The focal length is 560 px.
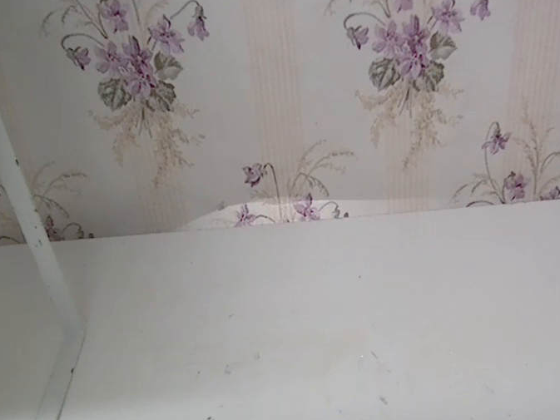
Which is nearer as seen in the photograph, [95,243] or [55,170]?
[95,243]

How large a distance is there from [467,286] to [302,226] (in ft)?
0.496

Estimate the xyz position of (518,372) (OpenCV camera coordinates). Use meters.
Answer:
(0.134, 0.084, 0.291)

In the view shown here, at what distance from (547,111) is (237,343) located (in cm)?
34.1

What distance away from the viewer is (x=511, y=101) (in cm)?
49.1

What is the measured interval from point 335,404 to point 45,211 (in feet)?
1.178

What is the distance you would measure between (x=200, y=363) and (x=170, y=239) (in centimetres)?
16.4

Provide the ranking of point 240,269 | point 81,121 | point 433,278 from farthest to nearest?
point 81,121 → point 240,269 → point 433,278

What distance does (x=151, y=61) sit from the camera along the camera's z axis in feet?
1.599

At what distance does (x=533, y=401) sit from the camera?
271mm

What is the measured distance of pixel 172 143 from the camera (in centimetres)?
50.9

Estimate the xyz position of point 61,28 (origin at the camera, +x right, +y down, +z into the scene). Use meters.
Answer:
(-0.167, -0.127, 0.485)

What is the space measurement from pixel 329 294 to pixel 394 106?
18.8cm

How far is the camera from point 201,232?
0.483 m

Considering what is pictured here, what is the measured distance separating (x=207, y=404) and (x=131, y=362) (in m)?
0.065

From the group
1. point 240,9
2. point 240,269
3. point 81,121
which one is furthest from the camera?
point 81,121

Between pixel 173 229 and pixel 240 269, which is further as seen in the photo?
pixel 173 229

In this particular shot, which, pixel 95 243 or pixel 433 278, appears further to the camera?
pixel 95 243

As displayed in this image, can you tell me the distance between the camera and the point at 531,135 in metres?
0.500

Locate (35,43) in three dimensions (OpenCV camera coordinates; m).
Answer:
(-0.190, -0.117, 0.491)

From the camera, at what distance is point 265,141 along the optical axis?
1.656 feet

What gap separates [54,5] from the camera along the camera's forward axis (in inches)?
18.88

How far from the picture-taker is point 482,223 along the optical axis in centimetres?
44.9
